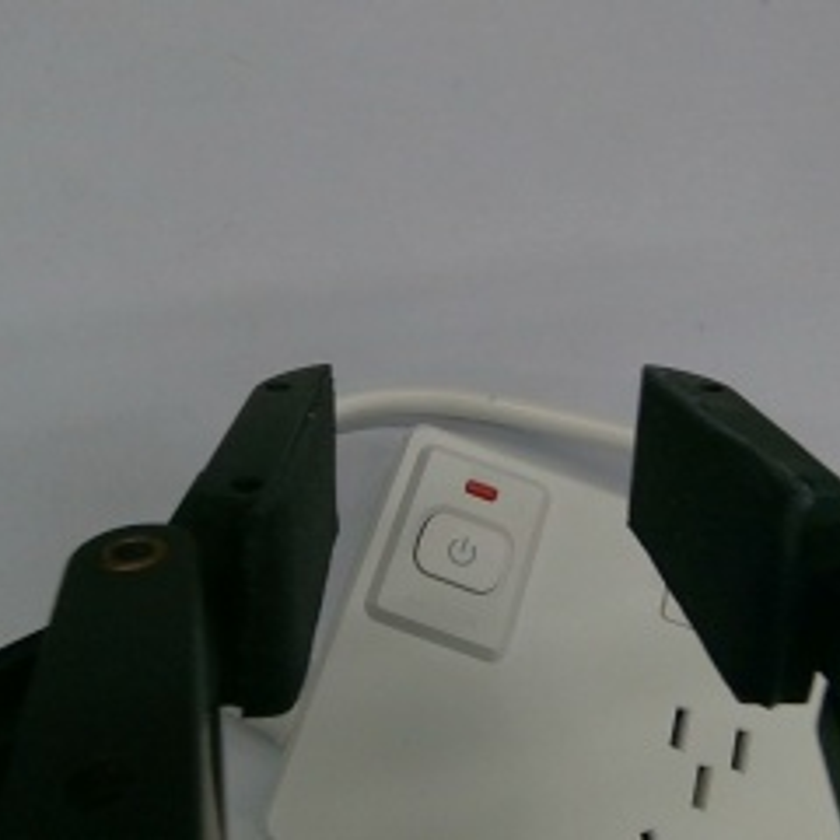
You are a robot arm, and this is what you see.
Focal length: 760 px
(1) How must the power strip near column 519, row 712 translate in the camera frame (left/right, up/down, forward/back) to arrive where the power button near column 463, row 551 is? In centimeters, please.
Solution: 1.1 left, then 3.0 up, then 0.7 forward
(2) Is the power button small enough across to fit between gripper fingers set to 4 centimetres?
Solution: Yes
